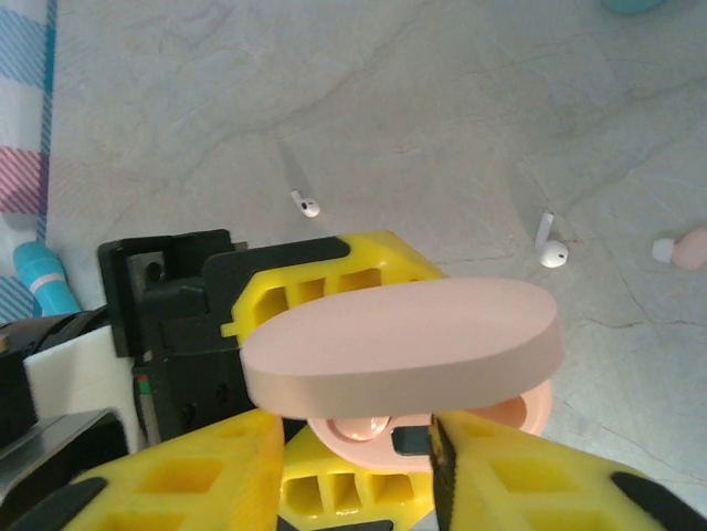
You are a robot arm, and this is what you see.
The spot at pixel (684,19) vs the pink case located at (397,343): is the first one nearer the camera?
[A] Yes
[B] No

B

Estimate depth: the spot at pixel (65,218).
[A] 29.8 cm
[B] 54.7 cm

B

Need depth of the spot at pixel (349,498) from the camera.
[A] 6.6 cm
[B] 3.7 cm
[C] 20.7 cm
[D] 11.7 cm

D

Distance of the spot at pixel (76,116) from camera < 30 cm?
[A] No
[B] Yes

A

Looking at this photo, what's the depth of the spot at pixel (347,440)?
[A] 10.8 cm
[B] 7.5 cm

A

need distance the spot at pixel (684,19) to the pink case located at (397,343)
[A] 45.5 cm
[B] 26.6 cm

B

